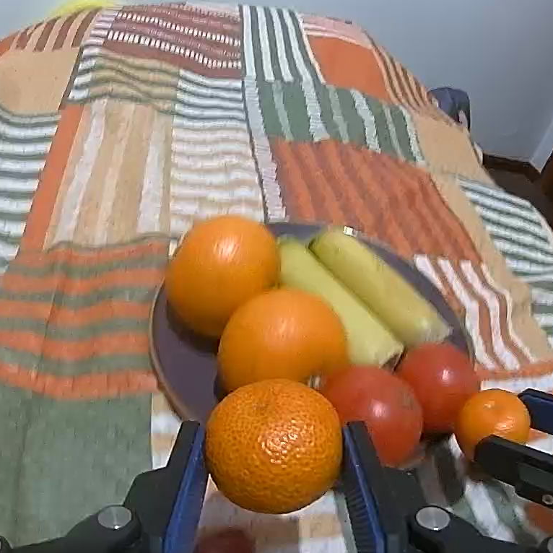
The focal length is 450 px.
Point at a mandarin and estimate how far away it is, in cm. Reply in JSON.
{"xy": [275, 443], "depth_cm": 10.8}
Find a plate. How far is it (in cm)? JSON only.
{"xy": [180, 360], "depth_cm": 22.9}
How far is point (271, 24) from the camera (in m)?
0.574
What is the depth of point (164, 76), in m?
0.428
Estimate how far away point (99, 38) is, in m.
0.412
